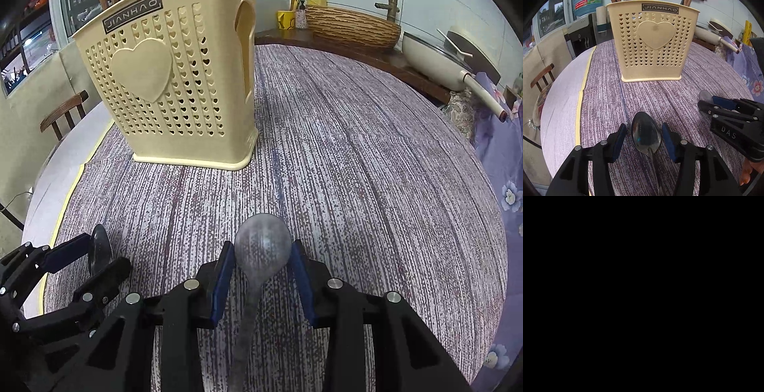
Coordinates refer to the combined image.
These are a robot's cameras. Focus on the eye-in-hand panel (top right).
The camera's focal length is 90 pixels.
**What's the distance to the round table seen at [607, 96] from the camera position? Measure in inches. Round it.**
The camera is 6in from the round table seen at [607, 96].

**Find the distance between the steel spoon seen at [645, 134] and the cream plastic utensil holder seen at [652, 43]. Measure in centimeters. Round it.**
Roughly 13cm in a straight line.

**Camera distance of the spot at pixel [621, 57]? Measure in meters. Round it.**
0.14m.

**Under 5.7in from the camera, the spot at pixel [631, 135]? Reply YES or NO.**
YES

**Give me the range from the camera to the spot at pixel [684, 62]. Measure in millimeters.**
About 157mm.

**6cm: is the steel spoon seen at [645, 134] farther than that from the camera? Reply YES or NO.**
YES

